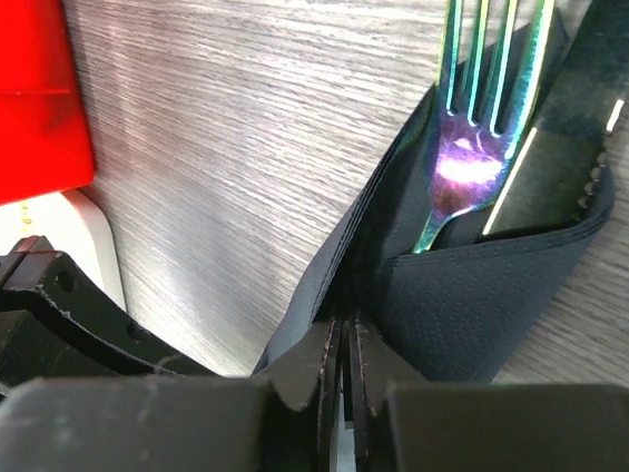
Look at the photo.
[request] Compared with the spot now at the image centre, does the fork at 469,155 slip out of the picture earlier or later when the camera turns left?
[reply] earlier
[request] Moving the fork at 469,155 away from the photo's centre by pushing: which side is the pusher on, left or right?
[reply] left
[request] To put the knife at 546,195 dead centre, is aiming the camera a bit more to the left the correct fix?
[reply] no
